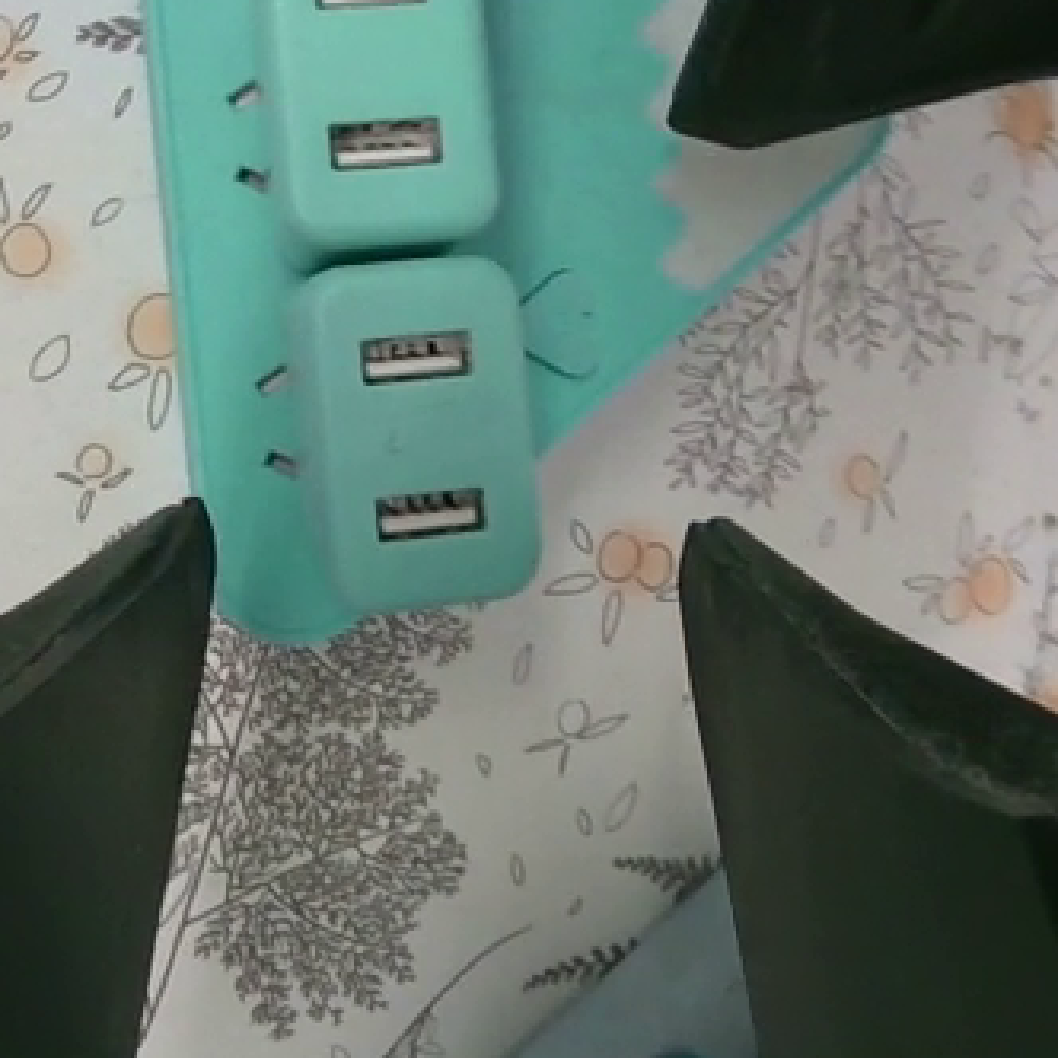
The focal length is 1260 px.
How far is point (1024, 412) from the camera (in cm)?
27.7
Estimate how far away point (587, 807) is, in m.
0.24
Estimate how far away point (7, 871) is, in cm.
8.3
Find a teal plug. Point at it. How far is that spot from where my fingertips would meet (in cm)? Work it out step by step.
Where the fingertips would meet: pixel (444, 542), depth ≈ 14.9 cm
Teal plug: pixel (406, 352), depth ≈ 15.5 cm
Forward = object depth − fingertip depth = 15.5 − 14.9 = 0.6 cm
Right of the fingertips ≈ -0.5 cm
Down from the fingertips ≈ -2.3 cm
Total distance = √(forward² + right² + down²) = √(0.6² + (-0.5)² + (-2.3)²) = 2.4 cm
